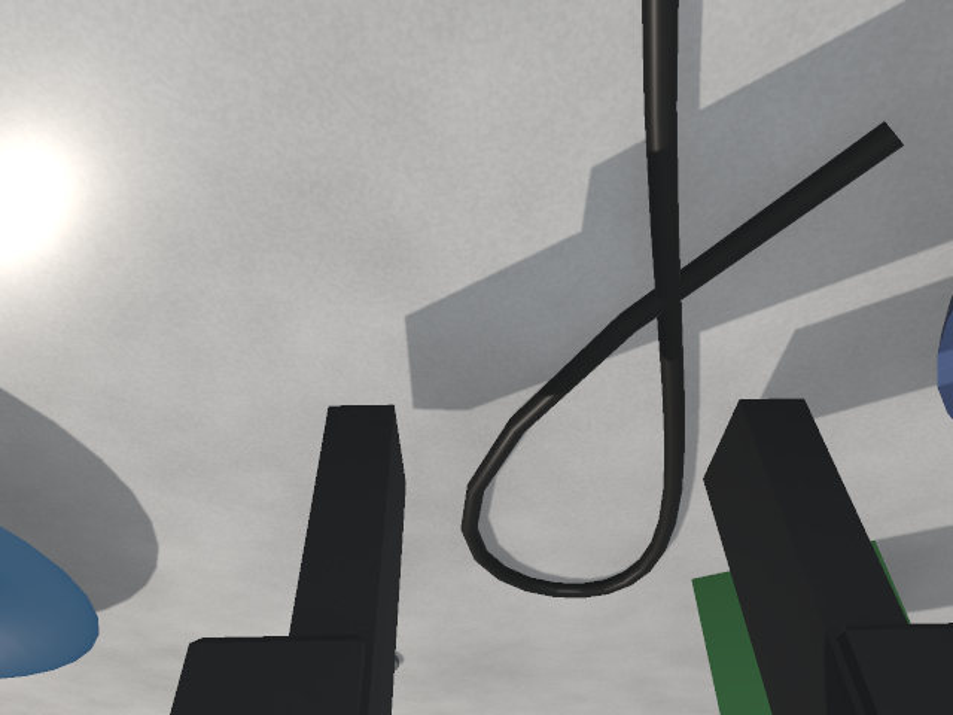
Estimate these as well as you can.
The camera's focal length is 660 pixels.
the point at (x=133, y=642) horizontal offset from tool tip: left by 12.9cm
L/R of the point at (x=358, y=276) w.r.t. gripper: left
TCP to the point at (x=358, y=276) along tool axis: 1.3cm
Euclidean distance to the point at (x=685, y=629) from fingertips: 11.9cm
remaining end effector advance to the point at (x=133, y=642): 1.4cm
